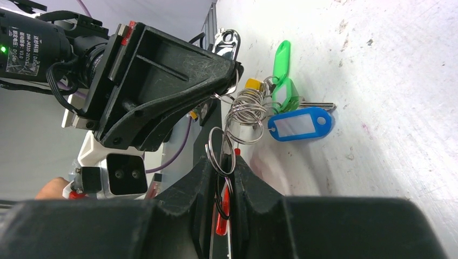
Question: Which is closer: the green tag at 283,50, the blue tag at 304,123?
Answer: Between the blue tag at 304,123 and the green tag at 283,50, the nearer to the camera turns out to be the blue tag.

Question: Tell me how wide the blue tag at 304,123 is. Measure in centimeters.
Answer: From the image, the width of the blue tag at 304,123 is estimated at 2.2 centimeters.

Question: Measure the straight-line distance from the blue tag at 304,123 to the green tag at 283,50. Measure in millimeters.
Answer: The straight-line distance between the blue tag at 304,123 and the green tag at 283,50 is 101 millimeters.

